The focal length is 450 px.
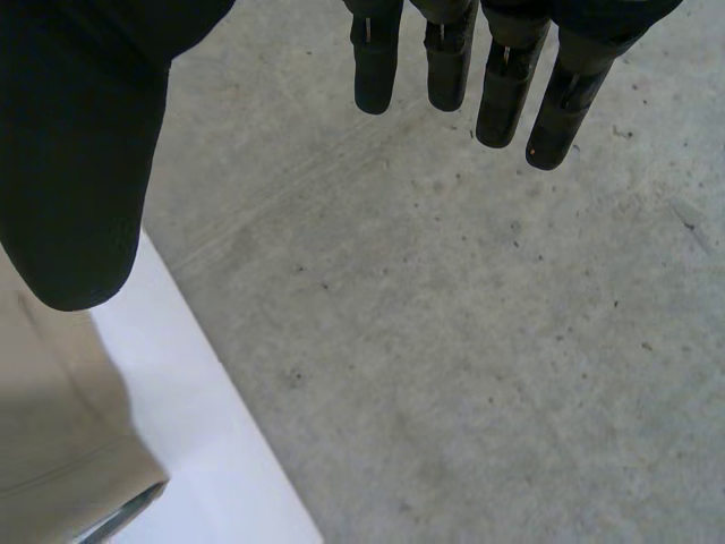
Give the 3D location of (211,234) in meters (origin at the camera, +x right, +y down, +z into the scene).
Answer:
(-0.194, -0.045, 0.588)

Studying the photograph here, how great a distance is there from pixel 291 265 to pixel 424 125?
0.244 meters

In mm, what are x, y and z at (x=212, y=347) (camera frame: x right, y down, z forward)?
(-188, 102, 575)

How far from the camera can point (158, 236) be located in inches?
23.56

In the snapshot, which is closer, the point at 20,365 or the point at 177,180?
the point at 20,365

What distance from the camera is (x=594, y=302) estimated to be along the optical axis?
1.695 feet

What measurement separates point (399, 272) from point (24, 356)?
37.7 cm

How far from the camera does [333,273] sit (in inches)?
22.10

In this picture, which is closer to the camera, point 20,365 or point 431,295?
point 20,365

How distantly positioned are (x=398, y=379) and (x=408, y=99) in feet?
1.148

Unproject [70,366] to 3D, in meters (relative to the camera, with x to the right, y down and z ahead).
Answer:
(-0.225, 0.077, 0.347)

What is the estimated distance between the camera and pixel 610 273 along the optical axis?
1.694 ft

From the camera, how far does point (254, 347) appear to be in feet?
1.865

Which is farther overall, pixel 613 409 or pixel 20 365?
pixel 613 409

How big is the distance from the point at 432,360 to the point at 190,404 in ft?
0.902

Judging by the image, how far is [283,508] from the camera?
50.3cm

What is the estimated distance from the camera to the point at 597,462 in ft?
1.651

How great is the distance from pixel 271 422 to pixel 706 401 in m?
0.503

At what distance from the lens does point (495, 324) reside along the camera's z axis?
1.739 ft

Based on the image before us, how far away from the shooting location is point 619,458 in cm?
50.0

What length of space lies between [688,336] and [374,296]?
360 mm
